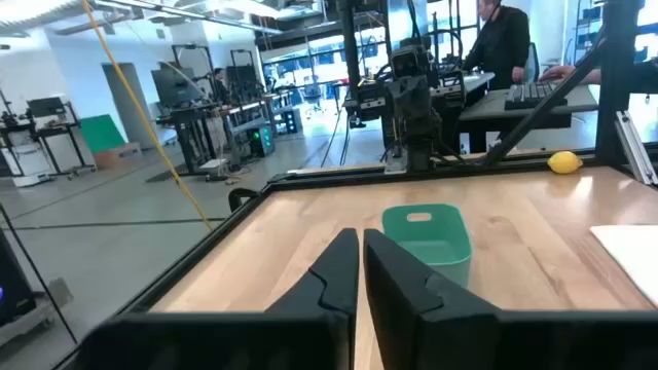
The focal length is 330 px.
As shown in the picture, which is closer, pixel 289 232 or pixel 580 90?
pixel 289 232

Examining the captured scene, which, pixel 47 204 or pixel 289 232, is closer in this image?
pixel 289 232

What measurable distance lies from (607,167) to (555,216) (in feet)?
0.855

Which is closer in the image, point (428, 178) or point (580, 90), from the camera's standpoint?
point (428, 178)

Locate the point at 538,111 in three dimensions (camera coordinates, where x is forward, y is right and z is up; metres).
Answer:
(0.658, 0.412, 0.154)

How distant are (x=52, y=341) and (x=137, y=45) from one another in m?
5.048

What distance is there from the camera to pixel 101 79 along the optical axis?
574.2cm

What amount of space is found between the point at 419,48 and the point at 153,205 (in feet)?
12.524

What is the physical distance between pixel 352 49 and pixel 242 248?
924 millimetres

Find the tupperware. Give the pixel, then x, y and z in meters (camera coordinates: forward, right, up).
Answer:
[427,238], at (0.468, 0.134, -0.071)

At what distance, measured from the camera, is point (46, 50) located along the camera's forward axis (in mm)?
5134

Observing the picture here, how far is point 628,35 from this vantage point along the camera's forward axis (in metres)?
0.571

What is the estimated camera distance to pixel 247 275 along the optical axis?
477 mm

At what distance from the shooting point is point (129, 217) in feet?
11.180

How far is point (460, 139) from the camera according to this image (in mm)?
1106

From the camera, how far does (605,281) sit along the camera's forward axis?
352 millimetres

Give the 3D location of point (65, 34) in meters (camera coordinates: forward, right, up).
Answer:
(5.221, -4.220, 2.442)

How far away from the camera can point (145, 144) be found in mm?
6276
